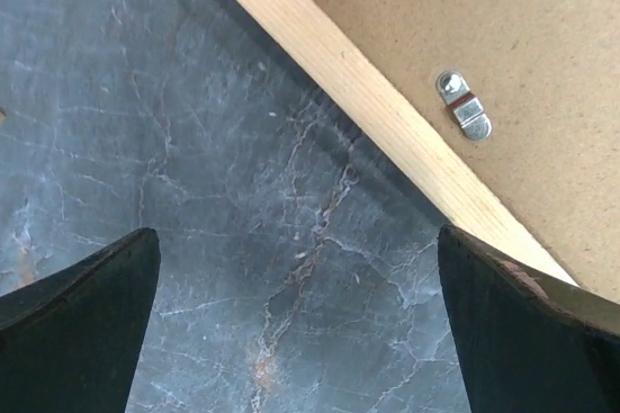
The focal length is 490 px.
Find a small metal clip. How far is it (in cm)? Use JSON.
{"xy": [465, 108], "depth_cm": 14.4}
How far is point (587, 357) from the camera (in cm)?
7.1
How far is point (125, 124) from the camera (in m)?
0.167
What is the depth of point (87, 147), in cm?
17.1
